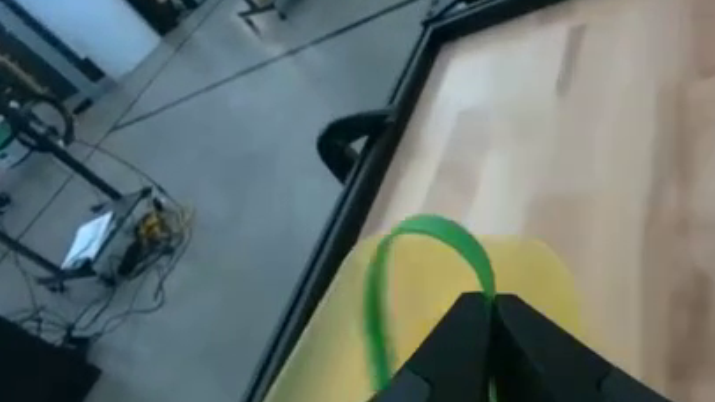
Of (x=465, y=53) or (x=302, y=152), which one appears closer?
(x=465, y=53)

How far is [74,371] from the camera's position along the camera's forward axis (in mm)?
2395

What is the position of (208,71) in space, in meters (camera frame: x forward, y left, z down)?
(4.534, 1.098, -0.973)

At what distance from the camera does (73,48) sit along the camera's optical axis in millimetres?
4919

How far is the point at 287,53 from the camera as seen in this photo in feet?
12.322

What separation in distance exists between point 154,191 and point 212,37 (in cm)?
223.9

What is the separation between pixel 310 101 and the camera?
3.058 metres

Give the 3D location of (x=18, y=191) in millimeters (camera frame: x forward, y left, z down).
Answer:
(4904, 2646, -69)

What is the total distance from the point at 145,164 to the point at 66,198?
1.780 feet

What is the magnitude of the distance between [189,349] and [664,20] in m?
2.104

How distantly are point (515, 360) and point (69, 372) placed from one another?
8.703 feet

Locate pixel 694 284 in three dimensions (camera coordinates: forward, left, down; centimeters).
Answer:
(24.3, -15.6, 3.9)

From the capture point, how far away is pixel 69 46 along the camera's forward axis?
4.934 metres

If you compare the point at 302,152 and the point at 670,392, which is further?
the point at 302,152

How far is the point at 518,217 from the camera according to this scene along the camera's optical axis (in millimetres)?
344

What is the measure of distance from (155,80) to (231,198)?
9.104ft

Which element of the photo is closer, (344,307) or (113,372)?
(344,307)

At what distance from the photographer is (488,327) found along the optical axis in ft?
0.288

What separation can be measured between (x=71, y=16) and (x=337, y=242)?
5.140 metres

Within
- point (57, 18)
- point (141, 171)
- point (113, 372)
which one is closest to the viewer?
point (113, 372)

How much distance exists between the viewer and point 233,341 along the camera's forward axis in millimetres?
2061

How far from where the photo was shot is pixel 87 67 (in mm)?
5056

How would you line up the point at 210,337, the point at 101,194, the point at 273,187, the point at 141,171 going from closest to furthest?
1. the point at 210,337
2. the point at 273,187
3. the point at 101,194
4. the point at 141,171
